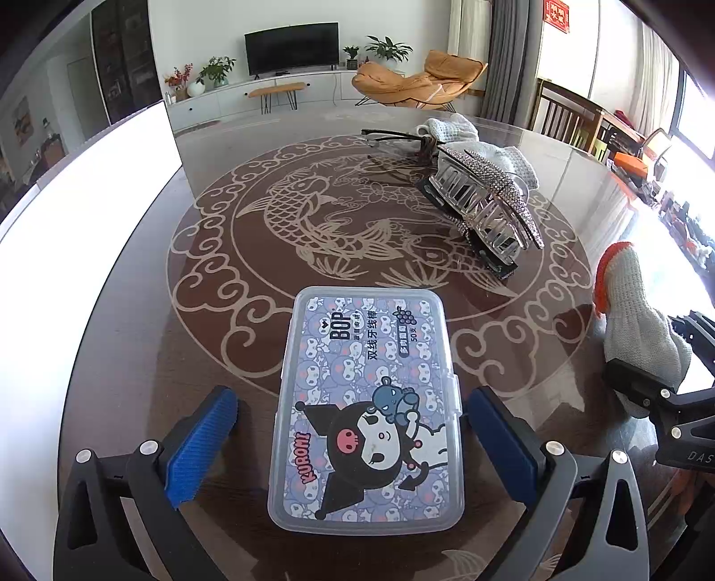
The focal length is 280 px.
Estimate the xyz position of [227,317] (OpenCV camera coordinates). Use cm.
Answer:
(-6.7, 0.4, 13.9)

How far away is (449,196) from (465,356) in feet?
0.340

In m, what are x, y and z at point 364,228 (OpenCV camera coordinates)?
(0.010, -0.055, 0.181)

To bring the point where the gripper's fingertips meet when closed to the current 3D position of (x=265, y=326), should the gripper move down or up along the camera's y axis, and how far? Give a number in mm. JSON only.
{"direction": "up", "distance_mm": 26}

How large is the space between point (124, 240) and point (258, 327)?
18.1cm

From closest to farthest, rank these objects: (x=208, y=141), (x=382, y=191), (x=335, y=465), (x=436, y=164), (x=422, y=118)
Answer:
(x=335, y=465) → (x=382, y=191) → (x=436, y=164) → (x=208, y=141) → (x=422, y=118)

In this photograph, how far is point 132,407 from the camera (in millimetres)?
106

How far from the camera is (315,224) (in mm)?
184

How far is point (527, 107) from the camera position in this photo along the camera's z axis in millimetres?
1449

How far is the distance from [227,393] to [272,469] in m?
0.043

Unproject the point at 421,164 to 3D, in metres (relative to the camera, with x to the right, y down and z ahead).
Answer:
(0.072, -0.148, 0.244)

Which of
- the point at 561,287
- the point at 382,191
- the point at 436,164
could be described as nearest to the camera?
the point at 561,287

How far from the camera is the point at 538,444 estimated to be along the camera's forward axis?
0.063 m

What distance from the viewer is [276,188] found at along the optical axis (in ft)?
0.711

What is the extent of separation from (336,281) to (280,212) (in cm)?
8.4

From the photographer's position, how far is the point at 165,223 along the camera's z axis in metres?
0.199

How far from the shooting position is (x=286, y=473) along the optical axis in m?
0.068

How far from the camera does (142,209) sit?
20.8cm

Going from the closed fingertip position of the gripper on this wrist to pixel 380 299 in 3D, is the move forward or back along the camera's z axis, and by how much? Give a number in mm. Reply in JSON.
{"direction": "back", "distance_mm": 27}

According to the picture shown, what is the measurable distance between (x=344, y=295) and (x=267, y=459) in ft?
0.246

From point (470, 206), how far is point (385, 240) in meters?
0.060

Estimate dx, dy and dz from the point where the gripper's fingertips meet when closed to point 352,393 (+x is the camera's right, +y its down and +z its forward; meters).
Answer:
(0.001, -0.009, -0.048)

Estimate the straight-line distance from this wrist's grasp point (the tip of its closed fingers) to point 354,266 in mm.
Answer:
68

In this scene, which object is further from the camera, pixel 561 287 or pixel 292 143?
pixel 292 143

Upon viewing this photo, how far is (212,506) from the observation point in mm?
84

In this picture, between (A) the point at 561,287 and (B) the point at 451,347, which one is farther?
(A) the point at 561,287

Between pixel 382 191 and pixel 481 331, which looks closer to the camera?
pixel 481 331
